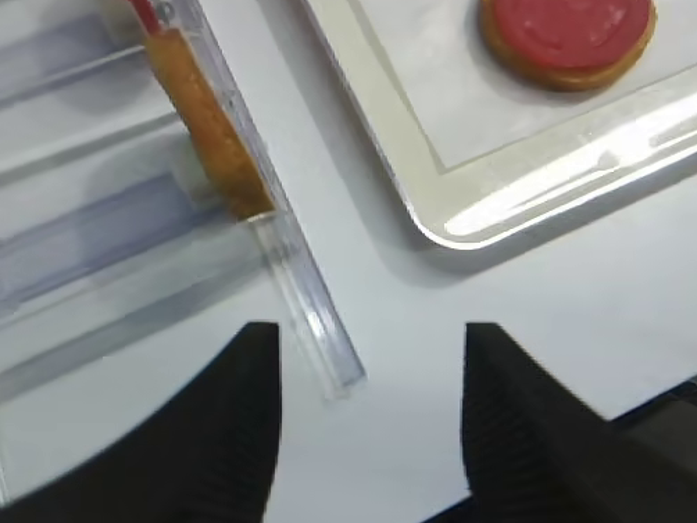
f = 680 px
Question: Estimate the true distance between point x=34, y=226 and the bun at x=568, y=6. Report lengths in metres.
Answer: 0.314m

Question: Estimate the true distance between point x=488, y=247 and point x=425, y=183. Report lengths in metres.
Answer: 0.048m

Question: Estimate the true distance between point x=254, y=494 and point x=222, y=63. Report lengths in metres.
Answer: 0.331m

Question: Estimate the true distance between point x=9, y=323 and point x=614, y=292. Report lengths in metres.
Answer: 0.310m

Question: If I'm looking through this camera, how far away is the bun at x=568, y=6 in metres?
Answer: 0.366m

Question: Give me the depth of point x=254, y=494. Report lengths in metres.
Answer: 0.103m

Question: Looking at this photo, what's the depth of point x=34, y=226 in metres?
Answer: 0.369m

